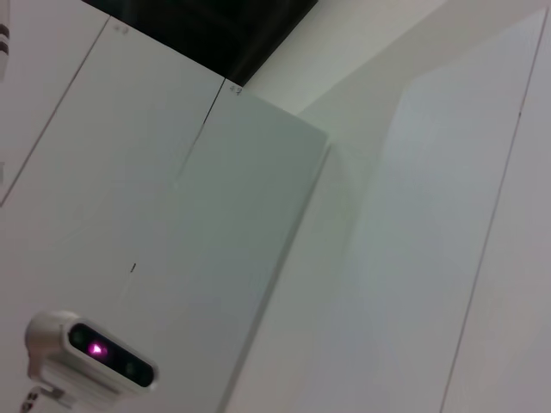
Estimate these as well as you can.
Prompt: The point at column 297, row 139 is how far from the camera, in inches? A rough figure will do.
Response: 49 inches

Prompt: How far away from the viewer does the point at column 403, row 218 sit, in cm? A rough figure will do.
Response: 81 centimeters

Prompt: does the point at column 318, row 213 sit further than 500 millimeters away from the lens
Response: yes

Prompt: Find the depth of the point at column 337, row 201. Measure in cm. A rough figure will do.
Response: 106 centimeters

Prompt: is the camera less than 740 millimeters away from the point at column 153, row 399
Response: no

